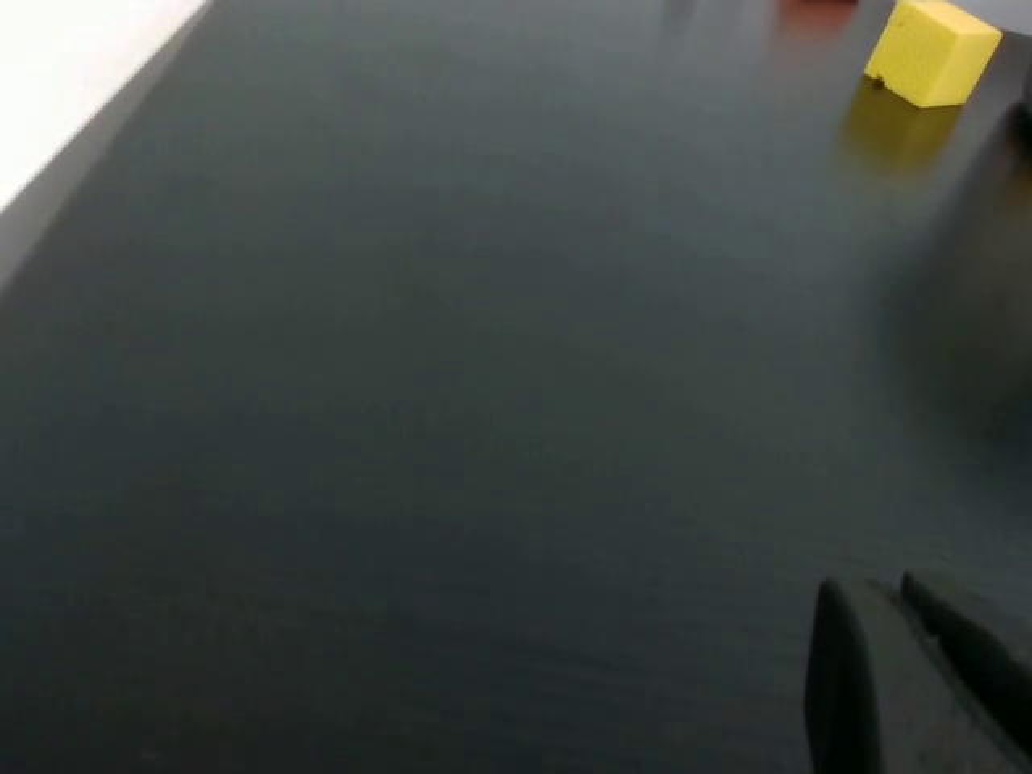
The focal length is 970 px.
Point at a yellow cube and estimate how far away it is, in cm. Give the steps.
Position in the image: (934, 49)
Edges: (884, 28), (978, 79)
Size in the image = sqrt((978 - 884)**2 + (79 - 28)**2) = 107 px
Actual size ~ 4.8 cm
Depth = focal length * actual size / size in the image = 970 * 4.8 / 107 = 43.5 cm
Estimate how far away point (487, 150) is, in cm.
31.6
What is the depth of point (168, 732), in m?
0.146
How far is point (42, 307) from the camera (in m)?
0.212
